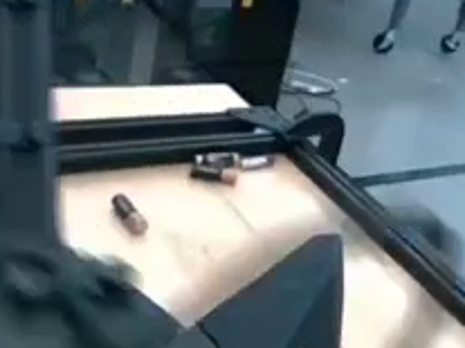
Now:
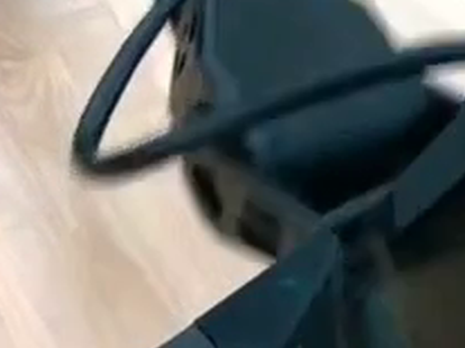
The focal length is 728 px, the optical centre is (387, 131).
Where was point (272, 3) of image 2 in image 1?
moved
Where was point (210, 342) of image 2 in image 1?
on the gripper
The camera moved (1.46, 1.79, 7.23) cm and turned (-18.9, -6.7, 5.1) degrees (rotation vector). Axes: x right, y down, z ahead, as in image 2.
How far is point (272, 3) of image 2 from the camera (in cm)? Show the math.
Same point in image 1: it moved, so can't triangulate
Depth by eye ≈ 21.9 cm
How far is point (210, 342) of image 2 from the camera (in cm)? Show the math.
Same point in image 1: it moves with the camera, so can't triangulate
Depth by eye ≈ 7.0 cm
